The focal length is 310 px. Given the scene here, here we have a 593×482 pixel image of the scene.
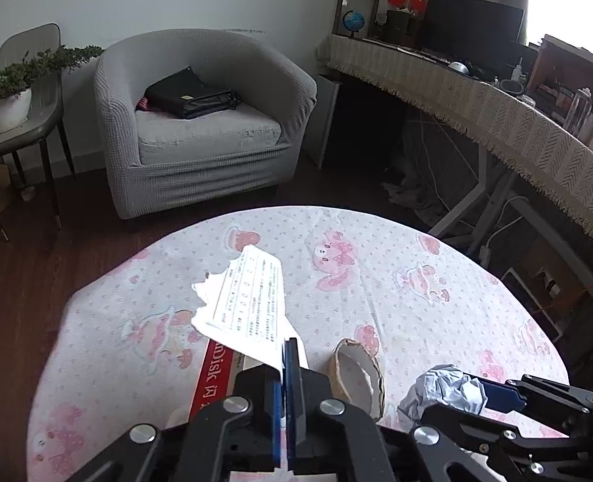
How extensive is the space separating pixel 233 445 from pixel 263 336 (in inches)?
1.68

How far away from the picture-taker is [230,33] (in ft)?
3.612

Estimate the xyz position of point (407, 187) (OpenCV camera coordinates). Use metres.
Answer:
(0.588, -0.288, 1.535)

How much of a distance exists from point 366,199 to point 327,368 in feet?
4.272

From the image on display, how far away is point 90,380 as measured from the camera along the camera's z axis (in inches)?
6.25

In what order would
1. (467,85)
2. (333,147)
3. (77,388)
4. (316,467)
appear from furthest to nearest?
(333,147), (467,85), (77,388), (316,467)

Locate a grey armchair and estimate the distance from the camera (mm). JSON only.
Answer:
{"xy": [195, 122], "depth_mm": 913}

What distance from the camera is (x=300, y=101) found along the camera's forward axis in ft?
3.112

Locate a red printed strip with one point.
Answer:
(218, 377)

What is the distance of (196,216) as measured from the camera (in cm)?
112.0

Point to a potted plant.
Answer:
[12, 98]

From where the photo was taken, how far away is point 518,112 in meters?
0.608

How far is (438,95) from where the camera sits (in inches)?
33.67

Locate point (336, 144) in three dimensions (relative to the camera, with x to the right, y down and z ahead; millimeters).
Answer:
(204, -494, 1495)

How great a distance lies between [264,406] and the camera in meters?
0.078

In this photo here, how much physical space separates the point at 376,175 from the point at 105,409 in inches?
65.15

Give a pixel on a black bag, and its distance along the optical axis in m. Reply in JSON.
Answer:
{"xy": [193, 94], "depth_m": 0.989}

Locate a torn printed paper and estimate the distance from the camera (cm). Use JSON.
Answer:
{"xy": [250, 301], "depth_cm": 11.4}

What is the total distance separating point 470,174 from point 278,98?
906 millimetres

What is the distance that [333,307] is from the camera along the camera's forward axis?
0.250m

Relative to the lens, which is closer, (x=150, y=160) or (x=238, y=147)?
(x=150, y=160)

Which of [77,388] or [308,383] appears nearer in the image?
[308,383]
